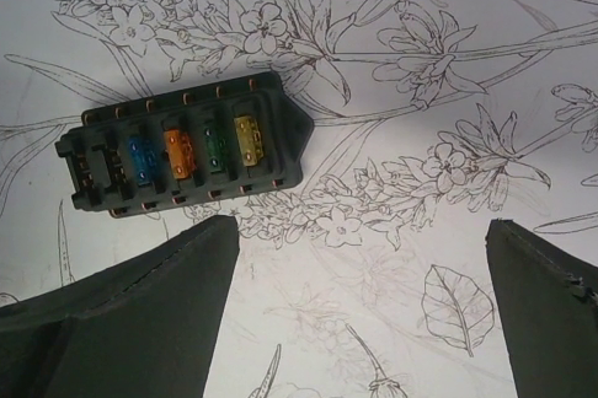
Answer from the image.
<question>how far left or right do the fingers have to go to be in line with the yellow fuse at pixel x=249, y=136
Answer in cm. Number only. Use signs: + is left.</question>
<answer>4.1</answer>
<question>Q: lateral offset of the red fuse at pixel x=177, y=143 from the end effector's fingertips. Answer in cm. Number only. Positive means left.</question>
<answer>7.0</answer>
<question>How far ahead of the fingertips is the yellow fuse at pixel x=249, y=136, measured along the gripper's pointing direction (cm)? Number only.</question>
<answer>4.8</answer>
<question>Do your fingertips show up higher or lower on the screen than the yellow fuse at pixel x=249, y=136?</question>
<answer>lower</answer>
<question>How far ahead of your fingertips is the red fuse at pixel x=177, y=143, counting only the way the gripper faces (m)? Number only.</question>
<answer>0.048</answer>
